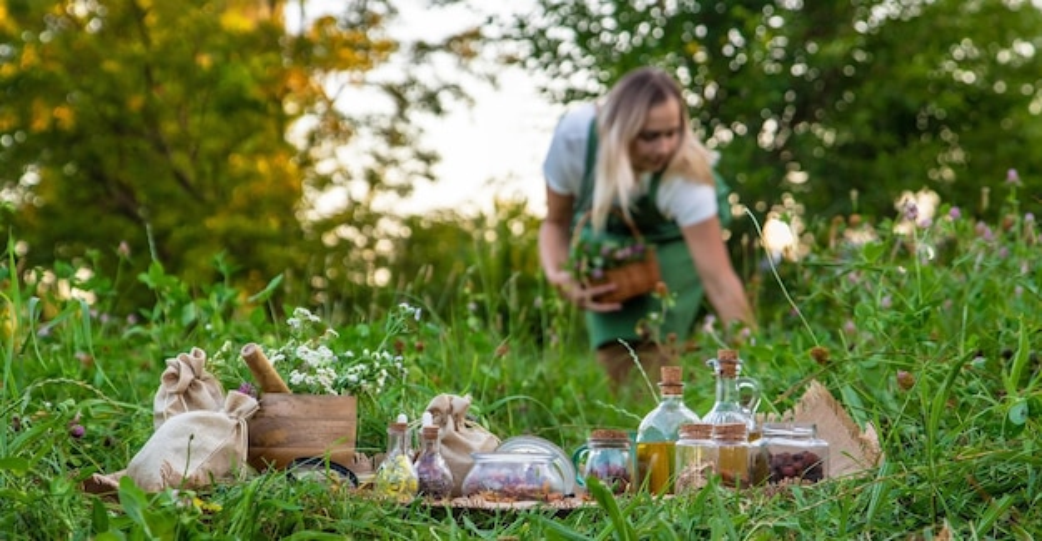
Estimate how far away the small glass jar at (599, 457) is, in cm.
298.0
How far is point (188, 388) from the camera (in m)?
2.979
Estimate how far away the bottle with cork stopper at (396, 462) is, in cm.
277.7
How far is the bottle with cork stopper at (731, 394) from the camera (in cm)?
306.6
